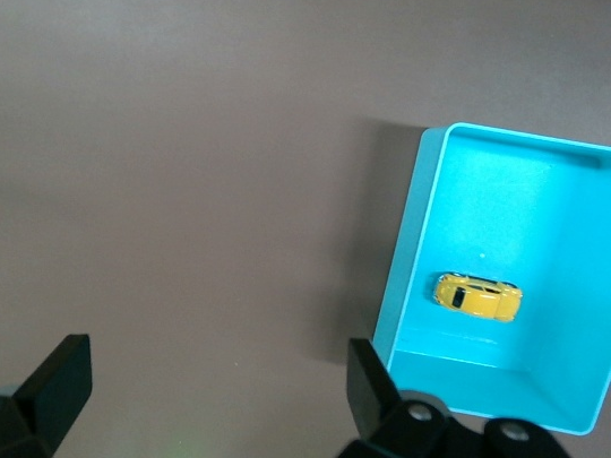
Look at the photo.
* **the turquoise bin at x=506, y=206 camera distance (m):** 0.551
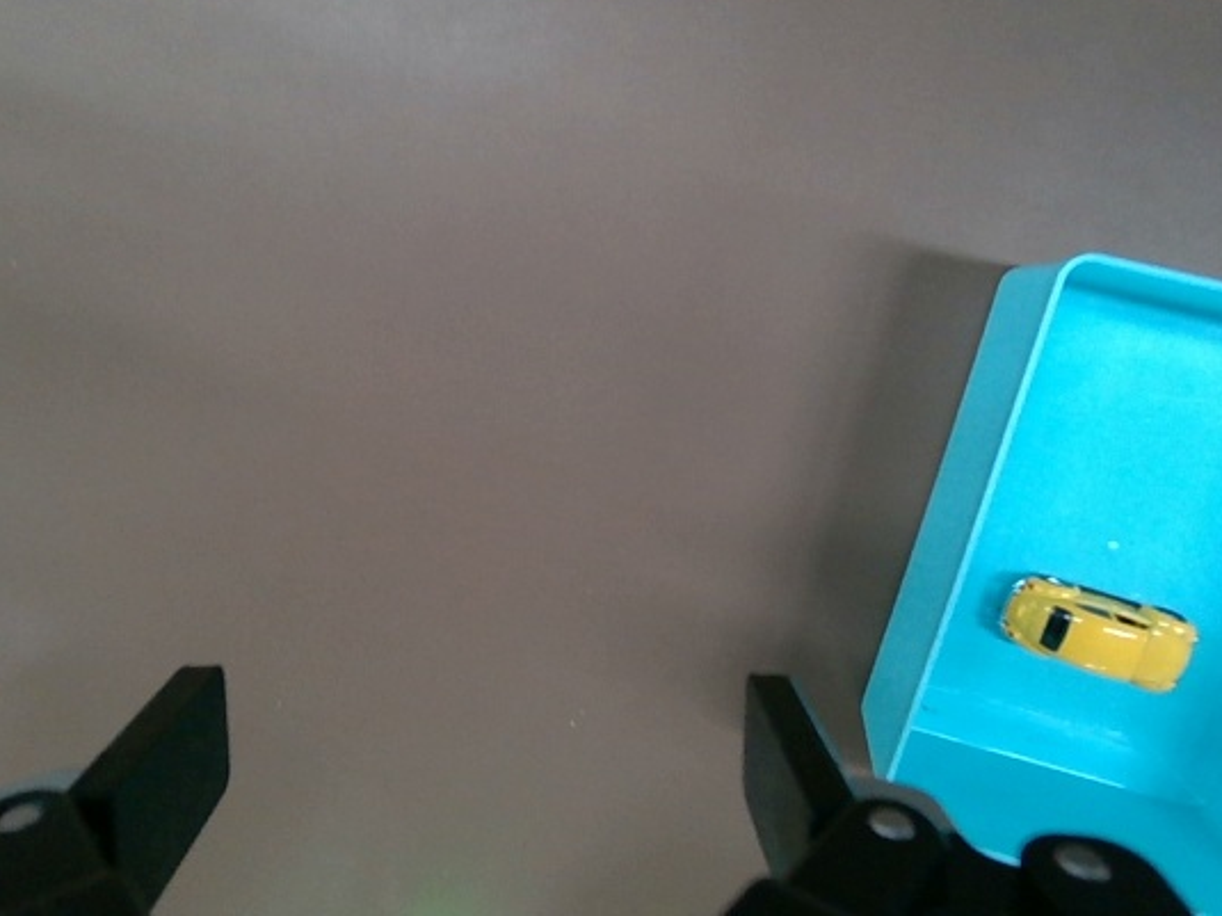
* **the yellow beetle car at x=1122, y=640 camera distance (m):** 0.503
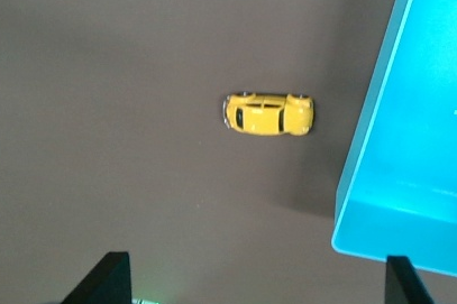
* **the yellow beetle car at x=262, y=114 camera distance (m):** 0.517
